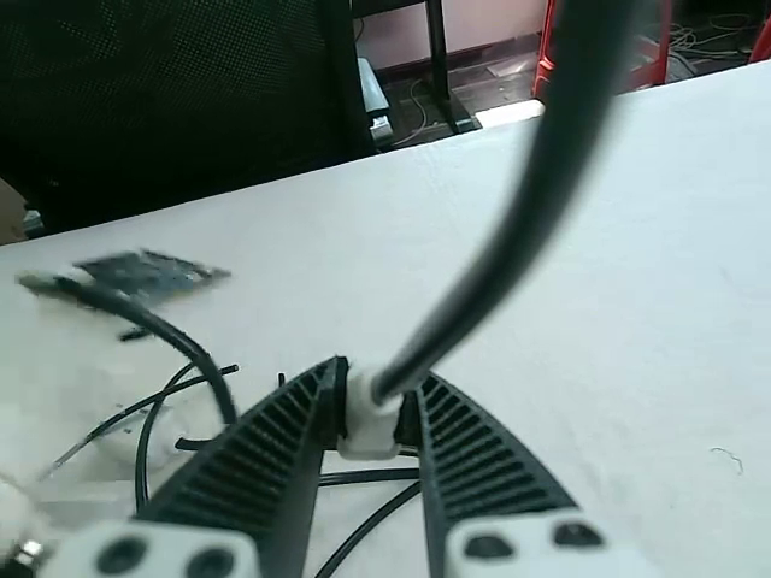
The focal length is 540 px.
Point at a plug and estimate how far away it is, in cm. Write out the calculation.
Location: (362, 416)
Endpoints: (345, 414), (397, 422)
Size in pixels = sqrt((397 - 345)^2 + (422 - 414)^2) = 53 px
Physical size ≈ 1.2 cm
Depth = focal length * physical size / size in pixels = 540 * 1.2 / 53 = 12.2 cm
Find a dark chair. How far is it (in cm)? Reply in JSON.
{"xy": [181, 86], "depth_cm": 57.0}
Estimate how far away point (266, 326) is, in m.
0.349
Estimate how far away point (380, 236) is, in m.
0.397
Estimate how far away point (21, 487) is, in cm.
29.5
